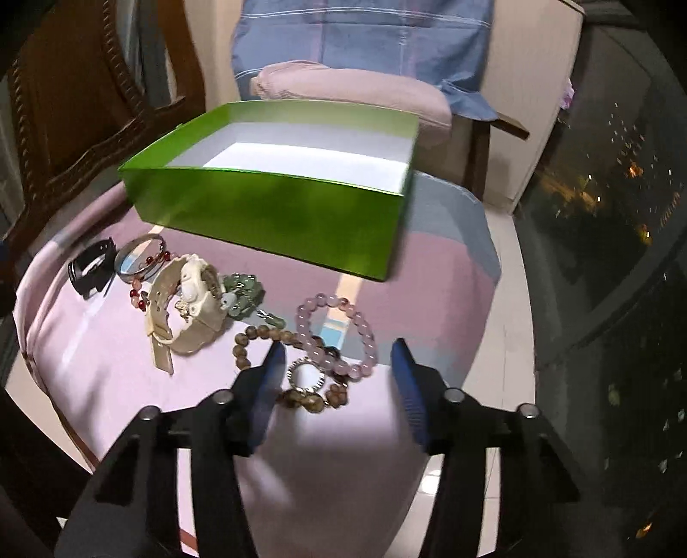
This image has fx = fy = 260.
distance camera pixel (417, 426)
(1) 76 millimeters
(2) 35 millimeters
1
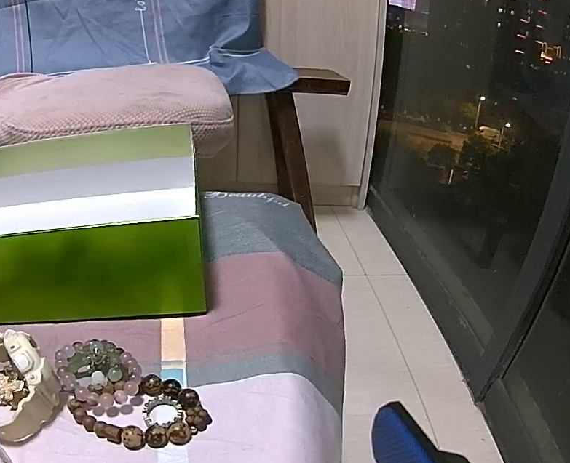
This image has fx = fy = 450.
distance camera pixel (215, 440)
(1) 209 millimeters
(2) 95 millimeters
1
